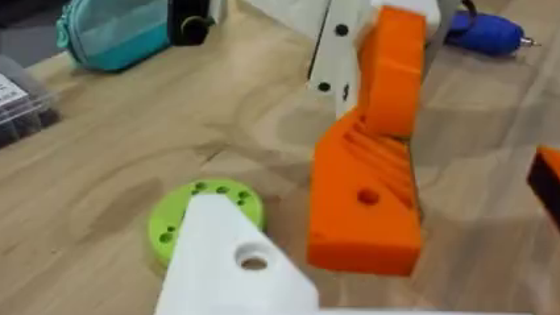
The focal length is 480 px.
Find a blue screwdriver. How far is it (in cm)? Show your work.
Position in the image: (494, 37)
Opposite edges: (487, 55), (498, 17)
Size in pixels = √((498 − 487)² + (55 − 17)²) = 40 px
True size ≈ 4.8 cm
Distance from the camera = focal length × true size ÷ size in pixels = 480 × 4.8 ÷ 40 = 57.6 cm
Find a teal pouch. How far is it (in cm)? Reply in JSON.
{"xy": [111, 23], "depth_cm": 58.1}
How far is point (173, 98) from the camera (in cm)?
54.4
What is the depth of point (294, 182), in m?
0.431
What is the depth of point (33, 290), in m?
0.343
